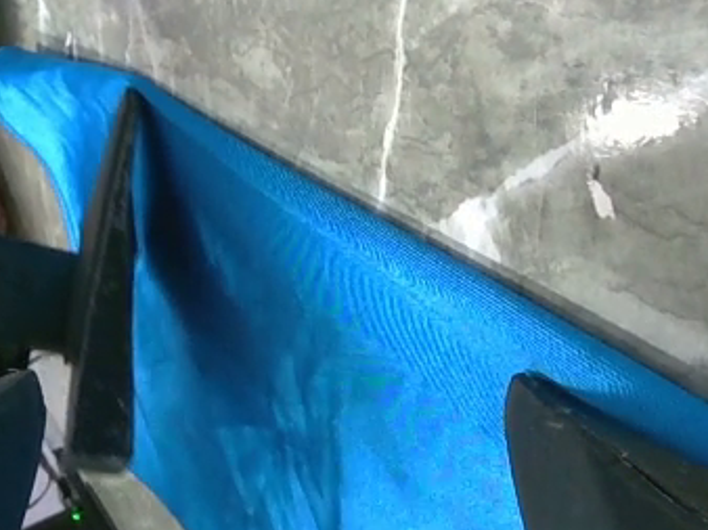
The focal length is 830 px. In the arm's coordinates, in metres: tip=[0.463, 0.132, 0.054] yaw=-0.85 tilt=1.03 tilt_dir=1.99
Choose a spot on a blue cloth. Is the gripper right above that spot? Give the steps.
Blue cloth: pixel (329, 361)
Spot straight below the gripper: (433, 328)
Gap right in the picture ≈ -0.039 m
Gap up in the picture ≈ -0.037 m
Picture right, in the arm's axes = (cos(yaw), sin(yaw)) = (cos(-0.85), sin(-0.85)) = (0.660, -0.751)
Picture up, in the arm's axes = (-sin(yaw), cos(yaw)) = (0.751, 0.660)
Move = gap right * picture right + gap up * picture up = -0.039 * (0.660, -0.751) + (-0.037) * (0.751, 0.660) = (-0.054, 0.005) m
Goal = tip + move = (0.463, 0.132) + (-0.054, 0.005) = (0.409, 0.137) m
Distance to move = sqrt((-0.054)^2 + 0.005^2) = 0.054 m
Lined up (within 0.02 m)? 0.054 >= 0.02, so no
